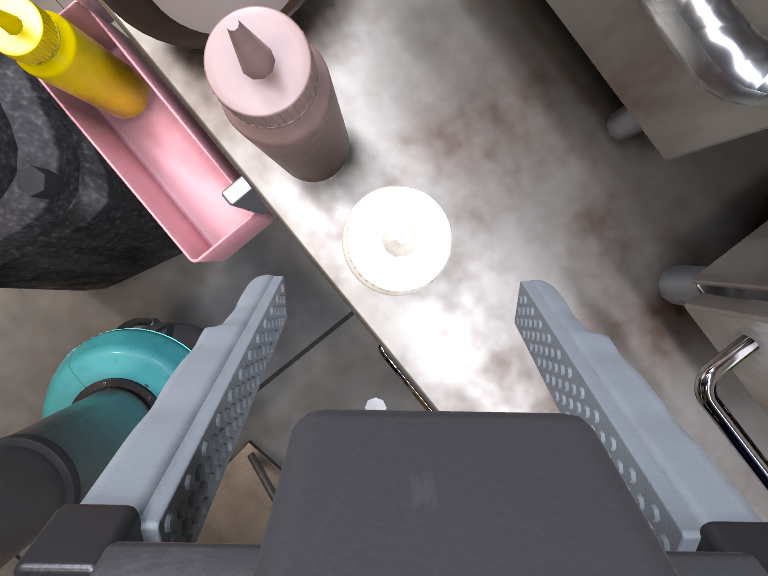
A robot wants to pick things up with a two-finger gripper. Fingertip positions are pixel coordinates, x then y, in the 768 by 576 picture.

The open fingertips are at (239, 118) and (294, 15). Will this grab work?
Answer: Yes

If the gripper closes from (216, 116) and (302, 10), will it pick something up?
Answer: Yes

